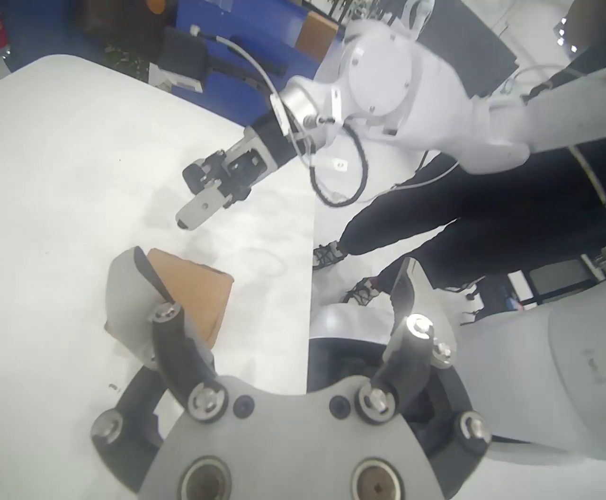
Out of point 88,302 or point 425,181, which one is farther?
point 425,181

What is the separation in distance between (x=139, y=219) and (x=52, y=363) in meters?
0.187

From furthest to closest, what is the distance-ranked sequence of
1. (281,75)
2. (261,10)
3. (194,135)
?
(261,10)
(281,75)
(194,135)

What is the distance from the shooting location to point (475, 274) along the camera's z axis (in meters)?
0.697

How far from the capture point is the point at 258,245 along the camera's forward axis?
0.367 m

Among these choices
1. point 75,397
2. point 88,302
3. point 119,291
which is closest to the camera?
point 119,291

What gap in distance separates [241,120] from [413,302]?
2.217ft

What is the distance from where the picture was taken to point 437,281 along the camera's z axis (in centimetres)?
82.0

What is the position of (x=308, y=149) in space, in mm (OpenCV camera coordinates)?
(15, -105, 238)

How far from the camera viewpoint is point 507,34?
3170 mm

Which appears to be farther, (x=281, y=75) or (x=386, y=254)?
(x=386, y=254)

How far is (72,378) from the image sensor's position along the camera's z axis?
200mm

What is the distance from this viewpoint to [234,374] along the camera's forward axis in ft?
0.858

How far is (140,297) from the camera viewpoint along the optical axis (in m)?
0.083

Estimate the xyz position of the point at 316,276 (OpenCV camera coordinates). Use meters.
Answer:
(0.124, 0.148, 1.272)

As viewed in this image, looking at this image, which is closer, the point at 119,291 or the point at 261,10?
the point at 119,291

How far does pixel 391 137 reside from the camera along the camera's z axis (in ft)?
0.869

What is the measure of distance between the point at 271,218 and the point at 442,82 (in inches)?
11.71

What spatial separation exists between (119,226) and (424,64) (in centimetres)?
40.4

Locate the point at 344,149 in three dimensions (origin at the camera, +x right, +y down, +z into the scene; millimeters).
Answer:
(483, -954, 2147)

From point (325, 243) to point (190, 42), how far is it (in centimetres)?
129.1

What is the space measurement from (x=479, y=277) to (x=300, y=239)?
2.177 ft

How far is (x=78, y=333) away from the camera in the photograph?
22.0 centimetres
